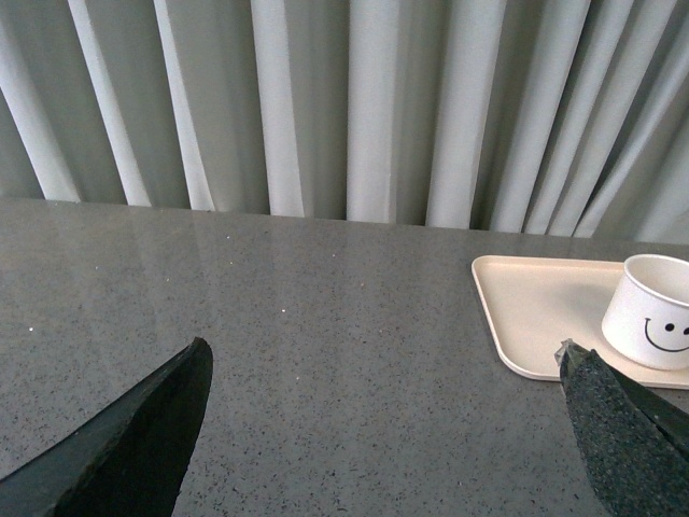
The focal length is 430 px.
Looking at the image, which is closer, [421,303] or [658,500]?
[658,500]

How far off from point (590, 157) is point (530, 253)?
0.155 metres

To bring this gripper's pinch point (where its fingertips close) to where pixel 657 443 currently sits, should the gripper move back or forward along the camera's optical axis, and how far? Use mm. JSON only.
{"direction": "back", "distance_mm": 31}

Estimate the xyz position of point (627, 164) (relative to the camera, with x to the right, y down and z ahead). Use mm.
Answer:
(400, -142, 600)

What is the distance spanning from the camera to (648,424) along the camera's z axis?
0.073 meters

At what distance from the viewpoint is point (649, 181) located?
64.3 cm

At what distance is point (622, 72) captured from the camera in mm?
529

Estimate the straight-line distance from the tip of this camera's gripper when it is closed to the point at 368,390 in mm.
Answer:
312

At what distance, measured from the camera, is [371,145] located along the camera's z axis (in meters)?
0.633

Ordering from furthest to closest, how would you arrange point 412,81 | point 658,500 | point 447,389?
1. point 412,81
2. point 447,389
3. point 658,500

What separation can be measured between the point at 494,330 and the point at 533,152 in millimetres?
291

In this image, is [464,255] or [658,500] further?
[464,255]

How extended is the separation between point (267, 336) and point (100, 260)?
297 millimetres

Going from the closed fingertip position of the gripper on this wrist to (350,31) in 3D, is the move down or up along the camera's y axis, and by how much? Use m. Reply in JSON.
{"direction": "up", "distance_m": 0.325}

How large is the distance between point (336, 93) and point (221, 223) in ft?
0.888

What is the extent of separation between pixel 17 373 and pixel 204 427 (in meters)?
0.205

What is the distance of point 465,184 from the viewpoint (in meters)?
0.656

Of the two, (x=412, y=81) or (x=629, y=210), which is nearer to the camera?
(x=412, y=81)

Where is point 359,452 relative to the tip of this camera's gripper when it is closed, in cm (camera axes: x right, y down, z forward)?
(0.3, 12.9, 24.0)

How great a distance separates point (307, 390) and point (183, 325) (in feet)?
0.552

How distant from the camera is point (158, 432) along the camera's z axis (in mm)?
77

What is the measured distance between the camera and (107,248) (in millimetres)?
619

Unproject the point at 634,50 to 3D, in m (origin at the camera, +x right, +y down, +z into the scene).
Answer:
(0.351, -0.259, 0.513)

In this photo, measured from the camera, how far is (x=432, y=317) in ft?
1.621

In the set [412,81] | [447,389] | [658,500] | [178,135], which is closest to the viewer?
[658,500]

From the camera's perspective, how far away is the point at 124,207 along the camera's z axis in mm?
740

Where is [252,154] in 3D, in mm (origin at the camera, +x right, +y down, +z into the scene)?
(-149, -180, 699)
